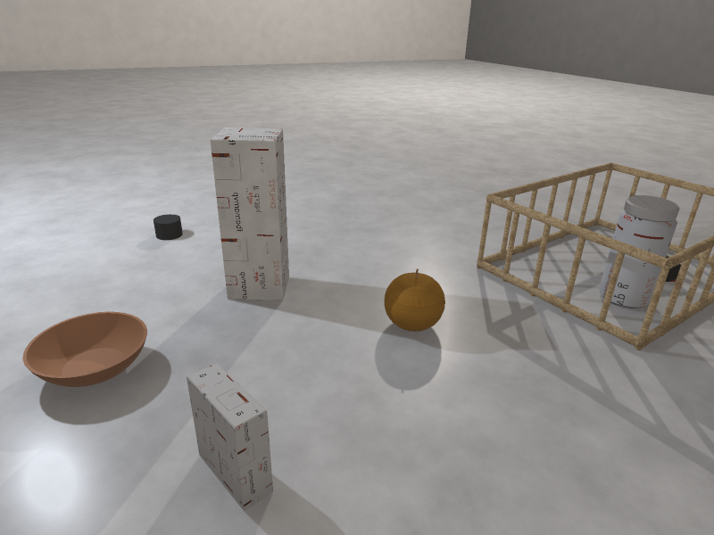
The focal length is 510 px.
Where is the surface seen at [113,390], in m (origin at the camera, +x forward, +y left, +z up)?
(0.507, 0.244, -0.124)

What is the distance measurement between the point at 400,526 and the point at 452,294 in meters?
0.36

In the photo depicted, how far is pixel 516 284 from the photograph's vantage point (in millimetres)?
711

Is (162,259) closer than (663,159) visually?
Yes

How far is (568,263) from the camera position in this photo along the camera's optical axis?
0.79m

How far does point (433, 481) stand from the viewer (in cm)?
41.9

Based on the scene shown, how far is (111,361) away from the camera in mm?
542

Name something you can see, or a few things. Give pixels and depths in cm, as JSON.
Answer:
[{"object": "cap", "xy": [168, 226], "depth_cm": 82.0}, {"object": "bowl", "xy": [86, 349], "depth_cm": 55.8}, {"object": "box", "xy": [252, 211], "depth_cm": 61.2}]

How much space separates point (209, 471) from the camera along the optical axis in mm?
423

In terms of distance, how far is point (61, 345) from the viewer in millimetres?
546

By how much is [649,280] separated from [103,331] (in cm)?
66.5

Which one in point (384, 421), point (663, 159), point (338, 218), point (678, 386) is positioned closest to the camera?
point (384, 421)

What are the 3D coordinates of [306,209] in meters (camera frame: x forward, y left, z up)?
(0.967, 0.096, 0.110)

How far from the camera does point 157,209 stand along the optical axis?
3.126ft

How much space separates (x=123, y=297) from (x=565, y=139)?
1365 millimetres

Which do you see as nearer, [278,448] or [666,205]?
[278,448]

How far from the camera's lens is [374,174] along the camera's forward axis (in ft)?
3.88

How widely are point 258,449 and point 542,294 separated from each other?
0.45m
